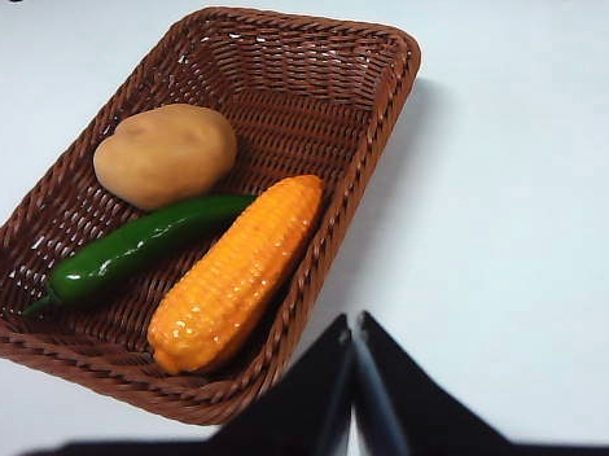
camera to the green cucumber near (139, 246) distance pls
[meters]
0.360 m
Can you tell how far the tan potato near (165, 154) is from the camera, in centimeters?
36.6 cm
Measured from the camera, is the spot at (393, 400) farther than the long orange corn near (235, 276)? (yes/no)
No
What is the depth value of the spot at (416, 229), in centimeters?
39.2 cm
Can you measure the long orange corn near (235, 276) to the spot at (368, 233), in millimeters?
115 mm
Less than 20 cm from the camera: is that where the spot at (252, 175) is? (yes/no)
No
